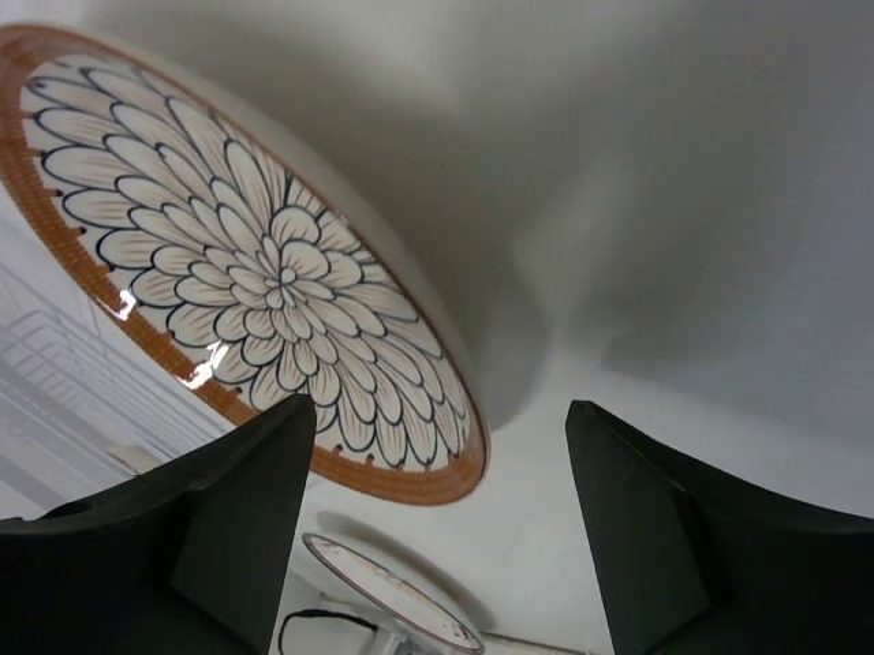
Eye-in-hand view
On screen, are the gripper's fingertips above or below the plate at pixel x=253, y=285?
Below
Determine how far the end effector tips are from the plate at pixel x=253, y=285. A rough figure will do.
About 0.13 m
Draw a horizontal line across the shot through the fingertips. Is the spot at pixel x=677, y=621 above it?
No
